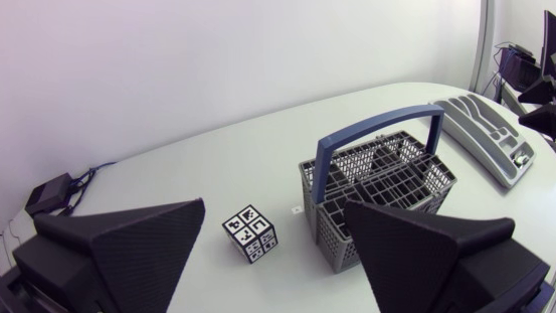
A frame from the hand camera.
In this image, the depth of the spot at (348, 260) is roughly 11.4 in.
Subtracting the depth of the spot at (261, 217) from that of the spot at (101, 99) gives 6.0 in.
Of the spot at (144, 61) and the spot at (129, 124), the more distant from the viewpoint is the spot at (129, 124).
The spot at (308, 1) sits 21.4 in from the camera.
In camera coordinates, the spot at (191, 133) has a depth of 26.6 in.
The Euclidean distance from the spot at (101, 99) to the spot at (191, 133) measures 12.3 in.
The distance separating the spot at (348, 260) and the spot at (308, 1) is roughly 25.4 in.
Measured point to point, the spot at (129, 124) and the spot at (261, 217) are 20.6 in apart.
